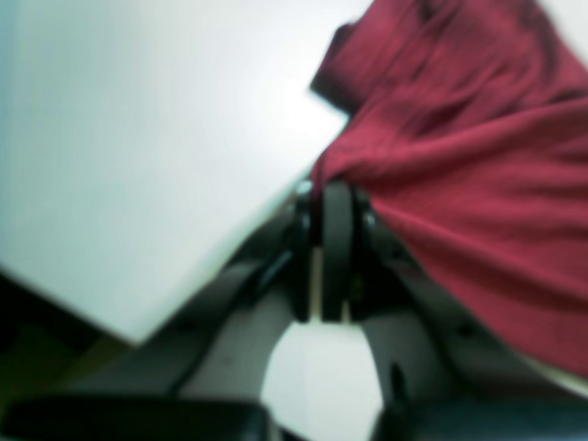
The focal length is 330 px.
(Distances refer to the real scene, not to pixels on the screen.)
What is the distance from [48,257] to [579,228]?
0.976 ft

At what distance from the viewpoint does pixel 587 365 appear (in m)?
0.200

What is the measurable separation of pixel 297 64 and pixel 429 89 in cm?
7.8

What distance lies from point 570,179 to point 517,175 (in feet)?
0.133

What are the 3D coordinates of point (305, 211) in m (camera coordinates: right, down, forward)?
(0.004, -0.003, 0.109)

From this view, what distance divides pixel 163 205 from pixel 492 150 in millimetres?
189

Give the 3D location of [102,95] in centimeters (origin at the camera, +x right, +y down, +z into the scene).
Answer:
(-9.1, -6.0, 16.7)

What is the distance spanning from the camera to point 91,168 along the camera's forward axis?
0.538ft

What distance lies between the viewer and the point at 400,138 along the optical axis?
18.4 centimetres

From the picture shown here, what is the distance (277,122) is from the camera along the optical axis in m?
0.186

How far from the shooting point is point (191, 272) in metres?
0.170

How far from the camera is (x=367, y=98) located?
0.186 meters

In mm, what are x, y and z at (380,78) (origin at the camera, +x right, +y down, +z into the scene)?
(49, -81, 187)

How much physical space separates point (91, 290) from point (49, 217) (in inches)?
1.47

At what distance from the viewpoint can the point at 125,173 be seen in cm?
16.7

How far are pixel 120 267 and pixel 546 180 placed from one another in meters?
0.248

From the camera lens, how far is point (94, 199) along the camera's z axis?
6.42 inches

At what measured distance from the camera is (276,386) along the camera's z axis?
17.8 centimetres
